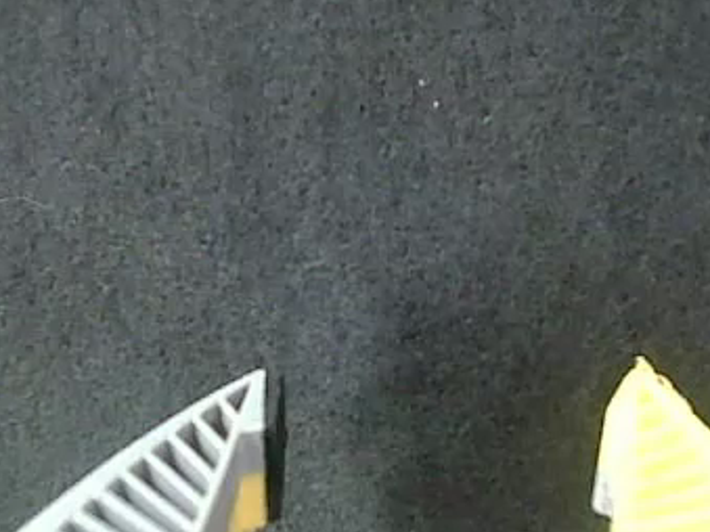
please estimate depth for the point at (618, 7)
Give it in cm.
Somewhere near 13.8 centimetres.
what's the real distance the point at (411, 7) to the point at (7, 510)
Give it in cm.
It's about 10.5 centimetres.
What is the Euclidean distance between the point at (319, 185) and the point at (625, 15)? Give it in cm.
Straight line: 5.1 centimetres.
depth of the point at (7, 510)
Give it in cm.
15.9 centimetres, roughly.
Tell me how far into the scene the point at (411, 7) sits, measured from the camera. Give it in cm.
I'd estimate 14.6 centimetres.
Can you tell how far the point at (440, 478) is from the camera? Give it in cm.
About 13.9 centimetres from the camera.
